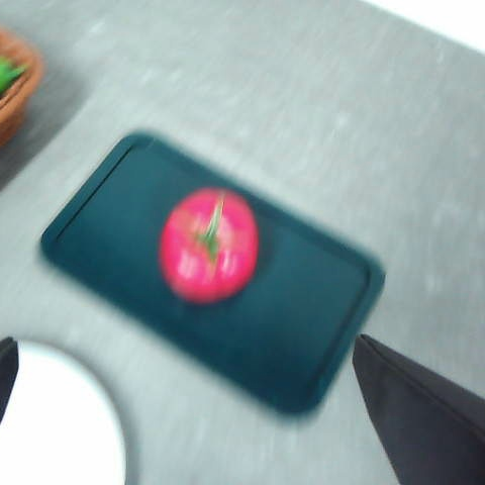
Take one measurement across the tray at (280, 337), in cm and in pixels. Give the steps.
True span ≈ 15.0 cm
Edge pixels: (169, 339), (251, 193)
Apparent span = sqrt((251 - 169)^2 + (339 - 193)^2) = 167 px
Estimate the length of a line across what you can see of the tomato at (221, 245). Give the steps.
True span ≈ 7.4 cm
Edge pixels: (160, 245), (258, 245)
Apparent span = 258 - 160 = 98 px
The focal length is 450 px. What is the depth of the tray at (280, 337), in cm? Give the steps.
Distance = focal length * true span / apparent span = 450 * 15.0 / 167 = 40.4 cm
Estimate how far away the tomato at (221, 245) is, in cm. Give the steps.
Distance = focal length * true span / apparent span = 450 * 7.4 / 98 = 34.0 cm
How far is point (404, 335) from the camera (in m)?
0.376
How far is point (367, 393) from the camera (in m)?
0.114
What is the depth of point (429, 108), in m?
0.454
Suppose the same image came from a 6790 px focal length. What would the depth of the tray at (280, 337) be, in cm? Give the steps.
Distance = focal length * true span / apparent span = 6790 * 15.0 / 167 = 609.9 cm
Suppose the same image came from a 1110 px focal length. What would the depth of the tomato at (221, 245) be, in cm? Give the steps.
Distance = focal length * true span / apparent span = 1110 * 7.4 / 98 = 83.8 cm
